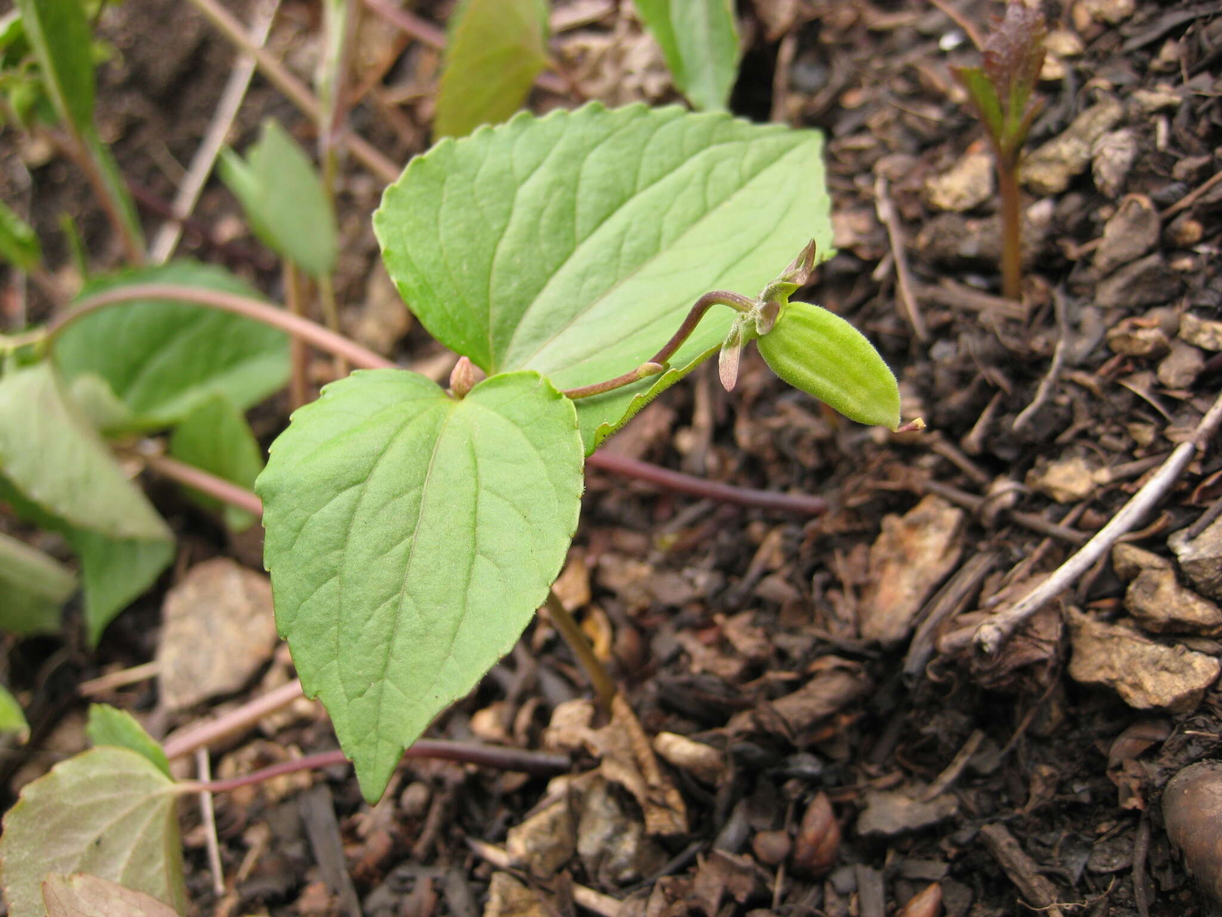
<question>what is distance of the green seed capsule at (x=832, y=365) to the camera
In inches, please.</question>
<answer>about 2.7 inches</answer>
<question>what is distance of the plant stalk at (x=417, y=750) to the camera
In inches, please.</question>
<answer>about 3.5 inches</answer>
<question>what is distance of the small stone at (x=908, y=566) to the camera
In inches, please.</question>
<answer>about 3.5 inches</answer>
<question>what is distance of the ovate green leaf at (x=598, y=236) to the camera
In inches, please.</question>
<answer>about 3.3 inches</answer>
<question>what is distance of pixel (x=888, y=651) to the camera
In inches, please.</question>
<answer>about 3.4 inches</answer>
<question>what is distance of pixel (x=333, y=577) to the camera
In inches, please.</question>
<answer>about 2.7 inches</answer>
